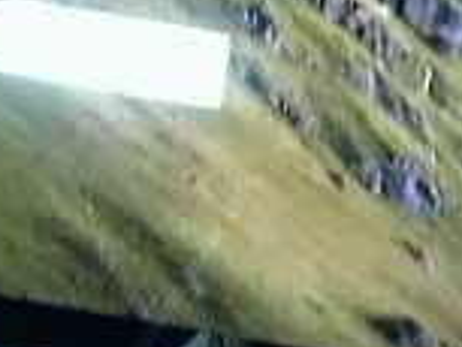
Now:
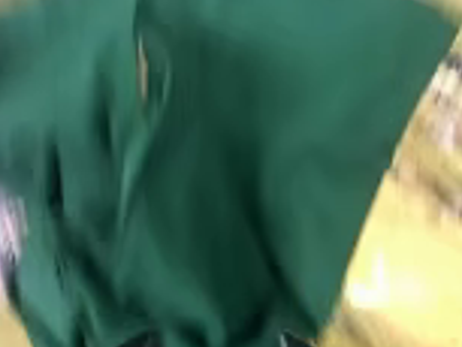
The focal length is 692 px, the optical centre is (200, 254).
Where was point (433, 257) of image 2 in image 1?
[328, 227]
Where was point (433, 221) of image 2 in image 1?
[337, 183]
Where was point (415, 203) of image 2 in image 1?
[319, 156]
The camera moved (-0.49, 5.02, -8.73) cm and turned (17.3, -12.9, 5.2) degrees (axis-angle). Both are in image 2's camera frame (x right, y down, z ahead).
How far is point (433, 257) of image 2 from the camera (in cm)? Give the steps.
In image 1: (328, 227)
Lens distortion: small
Without the rotation = (328, 227) rotated by (-17.3, 12.9, -5.2) degrees = (514, 426)
Disparity in y = 426 - 257 = 169 px
Pixels from centre = 426 - 254 = 172 px
Depth = (focal length × move down - pixels from centre × move ahead) / disparity = (692 × 5.02 - 172 × (-8.73)) / 169 = (3473.84 - (-1501.56)) / 169 = 4975.4 / 169 = 29.4 cm
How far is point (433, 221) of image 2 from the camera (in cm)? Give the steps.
In image 1: (337, 183)
Lens distortion: small
Without the rotation = (337, 183) rotated by (-17.3, 12.9, -5.2) degrees = (516, 376)
Disparity in y = 376 - 221 = 155 px
Pixels from centre = 376 - 254 = 122 px
Depth = (focal length × move down - pixels from centre × move ahead) / disparity = (692 × 5.02 - 122 × (-8.73)) / 155 = (3473.84 - (-1065.06)) / 155 = 4538.9 / 155 = 29.3 cm
